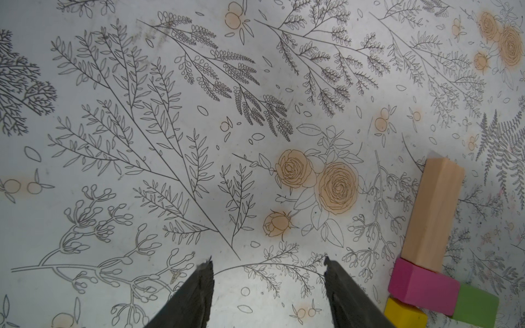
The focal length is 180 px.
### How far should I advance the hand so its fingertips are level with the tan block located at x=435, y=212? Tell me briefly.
5.7 cm from the fingertips.

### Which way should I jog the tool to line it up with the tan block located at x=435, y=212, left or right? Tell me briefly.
Going by the photo, right.

